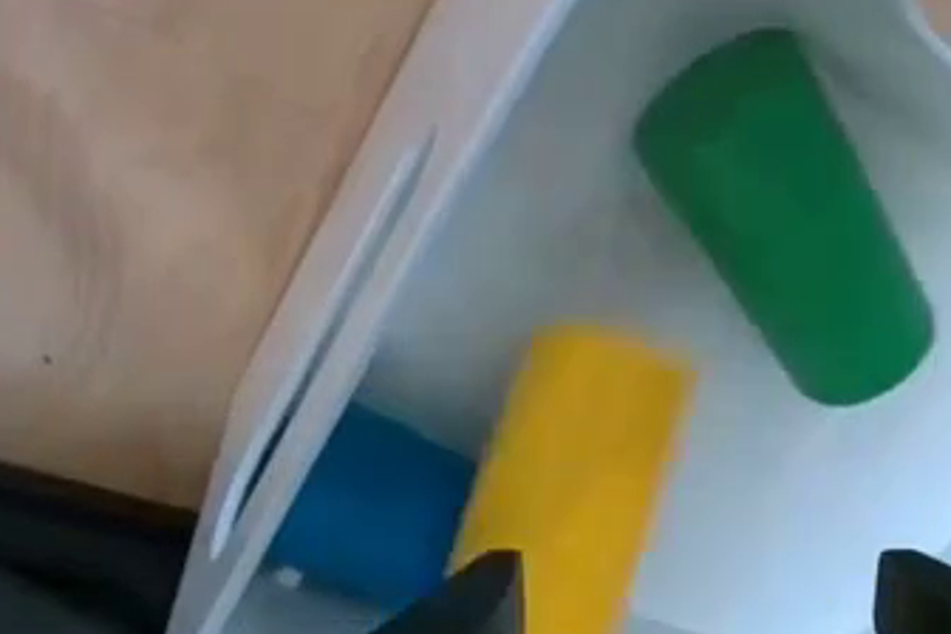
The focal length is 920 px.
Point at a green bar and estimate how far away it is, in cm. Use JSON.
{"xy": [748, 157], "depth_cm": 15.0}
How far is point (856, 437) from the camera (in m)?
0.220
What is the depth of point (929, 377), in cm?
21.5
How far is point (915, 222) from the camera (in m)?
0.190
